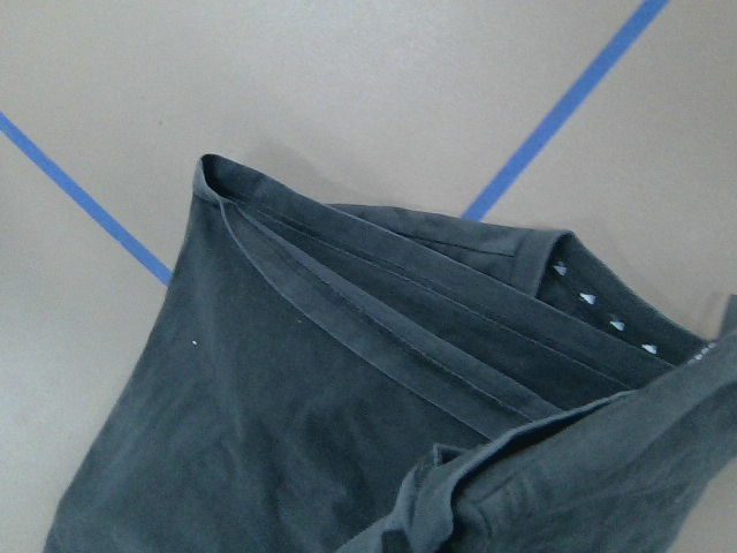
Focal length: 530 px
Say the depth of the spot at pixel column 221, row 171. 12.4 inches.
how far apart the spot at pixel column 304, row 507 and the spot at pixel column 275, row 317 4.5 inches.
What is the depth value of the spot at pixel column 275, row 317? 12.4 inches.
